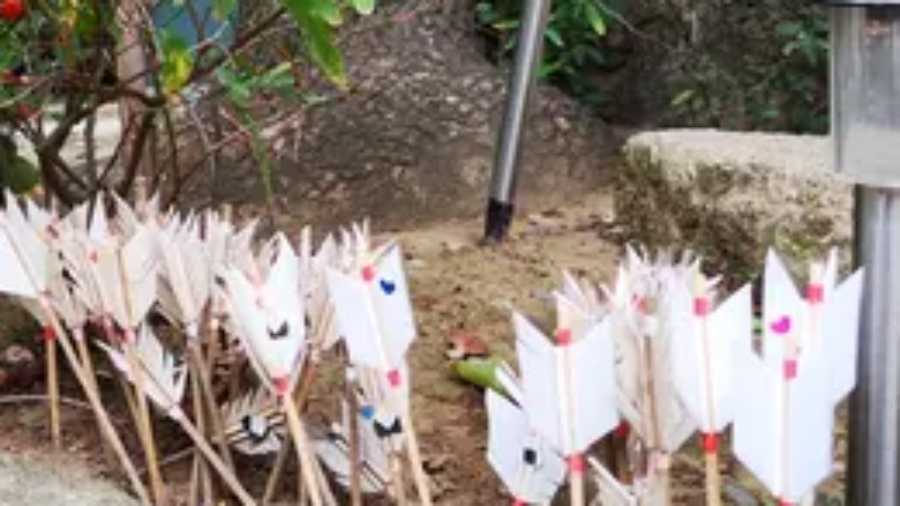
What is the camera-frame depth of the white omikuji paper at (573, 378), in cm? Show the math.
Edge pixels: (564, 332), (564, 458)
True span across the view ≈ 3.7 cm
Span in the image = 458 - 332 = 126 px
Focal length ≈ 1280 px
Distance = focal length × true span / span in the image = 1280 × 3.7 / 126 = 37.6 cm
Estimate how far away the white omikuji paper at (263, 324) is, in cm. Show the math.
Edge pixels: (266, 245), (284, 391)
True span across the view ≈ 5.0 cm
Span in the image = √((284 - 266)² + (391 - 245)²) = 147 px
Distance = focal length × true span / span in the image = 1280 × 5.0 / 147 = 43.5 cm
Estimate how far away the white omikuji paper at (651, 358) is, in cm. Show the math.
Edge pixels: (625, 279), (664, 456)
True span across the view ≈ 5.4 cm
Span in the image = √((664 - 625)² + (456 - 279)²) = 181 px
Distance = focal length × true span / span in the image = 1280 × 5.4 / 181 = 38.2 cm
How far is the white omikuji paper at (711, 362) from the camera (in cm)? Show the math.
Edge pixels: (704, 277), (704, 434)
True span across the view ≈ 4.4 cm
Span in the image = 434 - 277 = 157 px
Distance = focal length × true span / span in the image = 1280 × 4.4 / 157 = 35.9 cm
